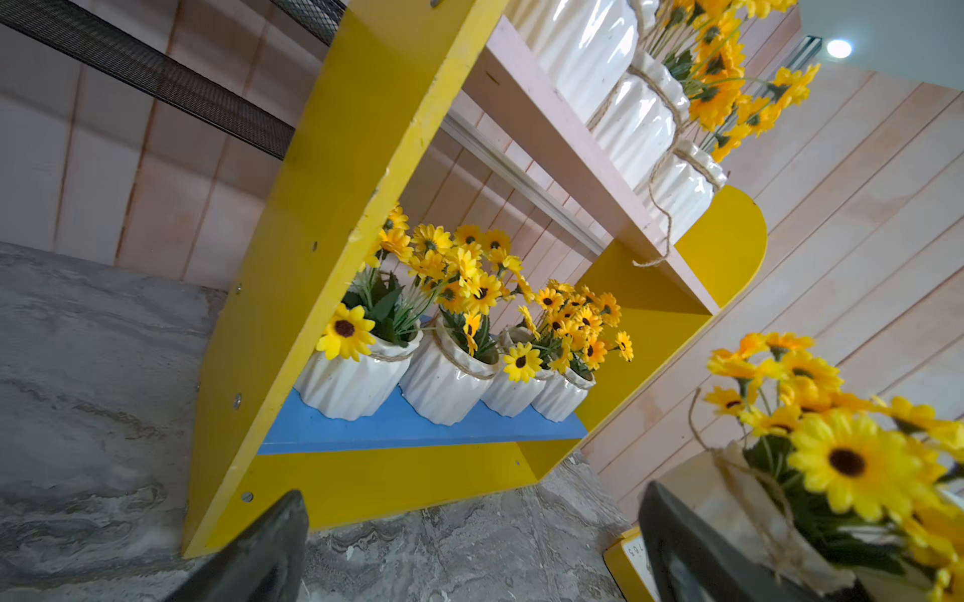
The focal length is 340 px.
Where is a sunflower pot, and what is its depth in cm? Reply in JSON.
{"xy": [346, 387], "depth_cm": 26.0}
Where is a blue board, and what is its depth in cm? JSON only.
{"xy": [303, 431], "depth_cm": 25.1}
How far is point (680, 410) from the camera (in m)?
0.768
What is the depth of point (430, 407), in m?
0.333
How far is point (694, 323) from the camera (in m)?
0.480
